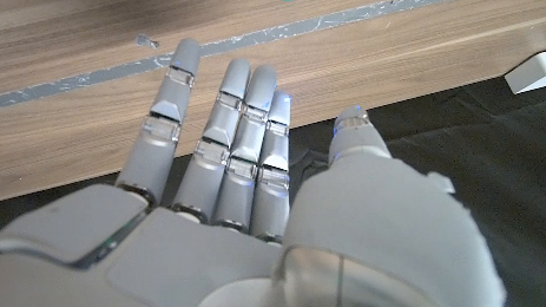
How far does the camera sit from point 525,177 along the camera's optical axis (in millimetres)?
552

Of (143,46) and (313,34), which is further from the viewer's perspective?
(313,34)

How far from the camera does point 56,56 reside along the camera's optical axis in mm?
226

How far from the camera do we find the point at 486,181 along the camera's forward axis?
21.07 inches

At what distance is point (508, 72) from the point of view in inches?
23.99

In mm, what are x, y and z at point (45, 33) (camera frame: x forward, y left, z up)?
(206, 190, 92)

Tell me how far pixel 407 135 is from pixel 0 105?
631 mm

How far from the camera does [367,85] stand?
1.545 feet

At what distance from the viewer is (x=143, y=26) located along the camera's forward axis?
230 mm

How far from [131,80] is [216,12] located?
123mm

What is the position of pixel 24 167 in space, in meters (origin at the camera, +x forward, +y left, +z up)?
(0.372, 0.388, -0.019)

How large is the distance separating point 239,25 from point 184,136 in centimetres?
22.9

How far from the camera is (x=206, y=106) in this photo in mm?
377

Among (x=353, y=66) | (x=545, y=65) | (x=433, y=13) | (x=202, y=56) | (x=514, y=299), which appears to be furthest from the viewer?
(x=545, y=65)

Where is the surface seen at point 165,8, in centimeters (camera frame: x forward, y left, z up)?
(22.2, 9.3, 11.4)

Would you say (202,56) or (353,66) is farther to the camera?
(353,66)

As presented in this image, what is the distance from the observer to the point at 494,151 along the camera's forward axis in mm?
570

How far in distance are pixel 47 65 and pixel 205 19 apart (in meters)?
0.155

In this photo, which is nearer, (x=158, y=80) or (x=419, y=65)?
(x=158, y=80)

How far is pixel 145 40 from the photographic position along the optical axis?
0.244 m

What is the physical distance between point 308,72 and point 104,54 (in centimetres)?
25.1

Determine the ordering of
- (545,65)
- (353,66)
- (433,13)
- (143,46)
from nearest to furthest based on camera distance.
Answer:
(143,46)
(433,13)
(353,66)
(545,65)

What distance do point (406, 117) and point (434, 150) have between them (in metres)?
0.080
